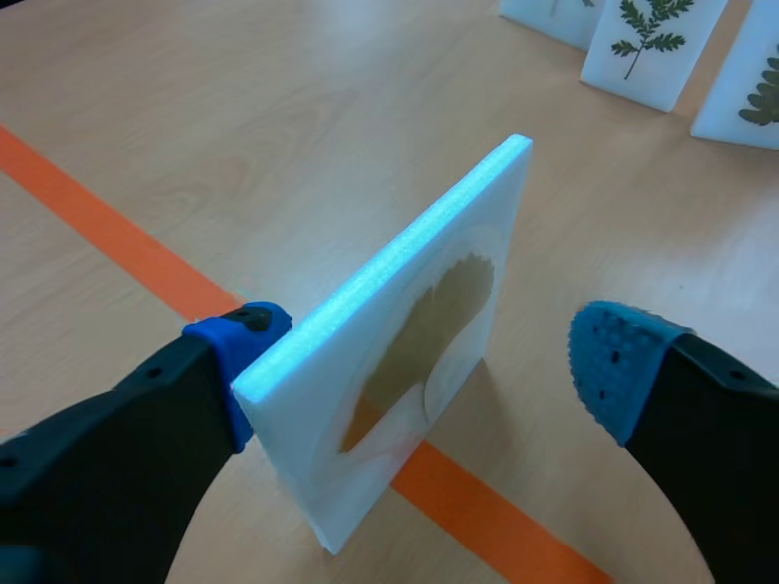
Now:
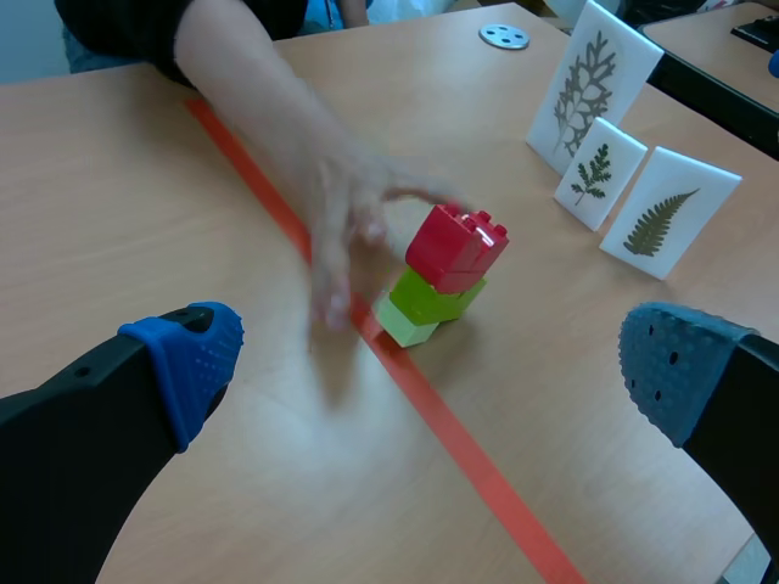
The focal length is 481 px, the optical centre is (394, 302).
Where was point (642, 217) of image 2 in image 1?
[777, 51]
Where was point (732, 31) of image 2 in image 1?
out of view
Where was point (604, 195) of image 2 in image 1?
[682, 41]
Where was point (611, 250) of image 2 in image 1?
[715, 132]
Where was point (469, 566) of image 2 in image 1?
out of view
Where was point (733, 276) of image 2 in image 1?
out of view
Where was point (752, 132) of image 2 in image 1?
out of view
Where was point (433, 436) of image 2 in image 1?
out of view
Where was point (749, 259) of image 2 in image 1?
out of view
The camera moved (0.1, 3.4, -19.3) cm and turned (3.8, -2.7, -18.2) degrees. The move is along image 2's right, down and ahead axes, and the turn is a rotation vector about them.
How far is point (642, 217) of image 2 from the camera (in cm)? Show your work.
In image 1: (777, 51)
Lens distortion: small
With the camera's turn undone = (777, 51) rotated by (-3.8, 2.7, 18.2) degrees = (862, 216)
Shift in x = 862 - 642 = 220 px
Pixels from centre = 862 - 394 = 468 px
Depth = (focal length * move right - pixels from centre * move ahead) / shift = (481 * 0.1 - 468 * (-19.3)) / 220 = (48.1 - (-9032.4)) / 220 = 9080.5 / 220 = 41.3 cm
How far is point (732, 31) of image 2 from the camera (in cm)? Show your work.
In image 1: out of view, so can't triangulate
Estimated depth ~ 84.5 cm
